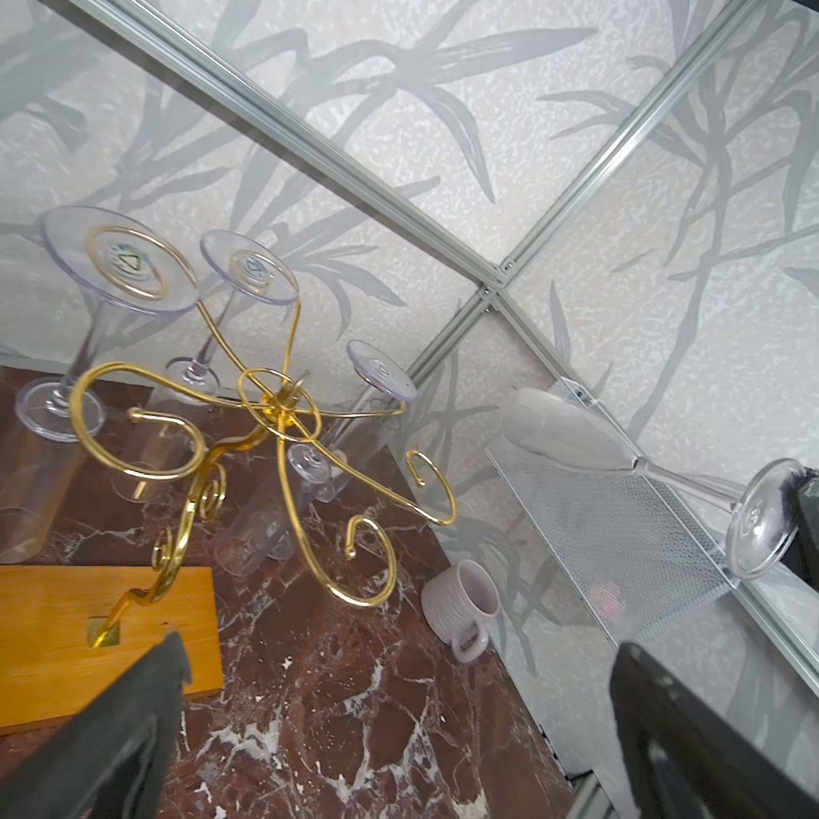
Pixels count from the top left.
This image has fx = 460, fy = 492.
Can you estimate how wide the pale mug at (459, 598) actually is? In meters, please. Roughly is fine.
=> Around 0.12m.
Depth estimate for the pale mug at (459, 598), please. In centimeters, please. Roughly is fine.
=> Around 69cm.
